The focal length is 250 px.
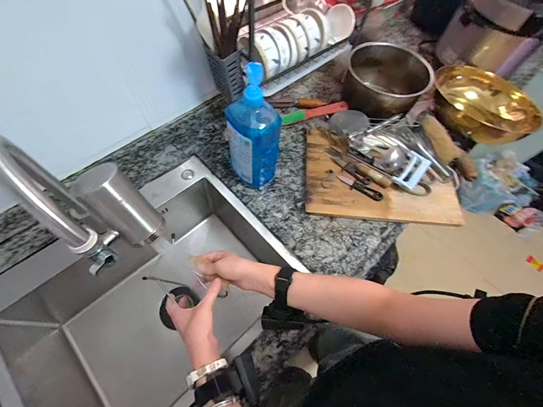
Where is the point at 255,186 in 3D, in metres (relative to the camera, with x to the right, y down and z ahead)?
(-0.040, -0.044, 0.649)

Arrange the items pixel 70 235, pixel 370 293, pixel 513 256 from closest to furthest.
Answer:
pixel 70 235 < pixel 370 293 < pixel 513 256

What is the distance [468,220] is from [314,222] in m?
1.23

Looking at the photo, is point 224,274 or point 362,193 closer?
point 224,274

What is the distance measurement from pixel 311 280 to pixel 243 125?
0.31 meters

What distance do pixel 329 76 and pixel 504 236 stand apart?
1.28 meters

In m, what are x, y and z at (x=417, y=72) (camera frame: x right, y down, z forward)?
(0.396, -0.357, 0.691)

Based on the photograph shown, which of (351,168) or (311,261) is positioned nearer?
(311,261)

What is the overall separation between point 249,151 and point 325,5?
1.761 feet

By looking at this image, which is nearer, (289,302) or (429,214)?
(289,302)

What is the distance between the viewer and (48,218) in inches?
10.34

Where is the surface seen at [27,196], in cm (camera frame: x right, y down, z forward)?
(-24.3, -0.6, 25.2)

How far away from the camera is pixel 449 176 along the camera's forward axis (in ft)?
2.02

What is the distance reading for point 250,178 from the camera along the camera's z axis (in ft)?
2.01

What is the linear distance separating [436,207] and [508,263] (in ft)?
3.77

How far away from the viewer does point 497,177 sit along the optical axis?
1.17 m

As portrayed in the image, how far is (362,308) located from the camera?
362 millimetres

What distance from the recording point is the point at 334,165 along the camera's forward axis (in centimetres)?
66.2

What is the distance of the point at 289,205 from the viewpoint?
0.63 metres

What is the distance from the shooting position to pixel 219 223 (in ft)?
2.66

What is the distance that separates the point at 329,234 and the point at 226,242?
0.34m

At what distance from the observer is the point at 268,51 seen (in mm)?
573

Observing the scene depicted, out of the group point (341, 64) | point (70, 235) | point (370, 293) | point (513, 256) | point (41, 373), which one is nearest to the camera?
point (70, 235)
